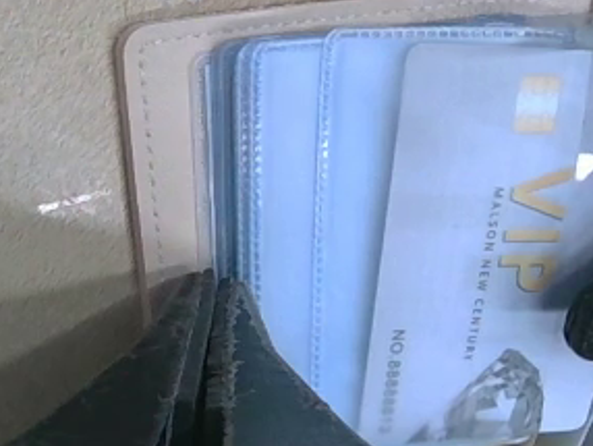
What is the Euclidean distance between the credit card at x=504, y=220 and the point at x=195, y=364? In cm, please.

About 7.7 cm

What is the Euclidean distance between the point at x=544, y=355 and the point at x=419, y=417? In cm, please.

About 2.9 cm

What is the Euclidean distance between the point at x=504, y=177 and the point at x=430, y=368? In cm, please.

About 4.3 cm

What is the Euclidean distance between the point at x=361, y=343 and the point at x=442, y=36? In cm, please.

About 6.2 cm

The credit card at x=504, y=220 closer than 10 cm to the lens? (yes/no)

No

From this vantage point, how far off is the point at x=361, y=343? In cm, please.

About 16.5 cm

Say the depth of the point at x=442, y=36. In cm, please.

About 14.5 cm

